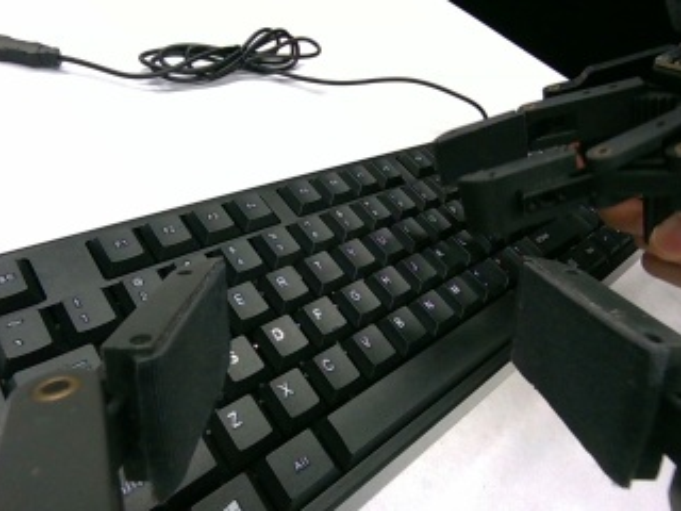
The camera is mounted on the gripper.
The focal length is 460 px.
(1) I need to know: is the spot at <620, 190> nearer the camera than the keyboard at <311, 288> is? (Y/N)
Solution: Y
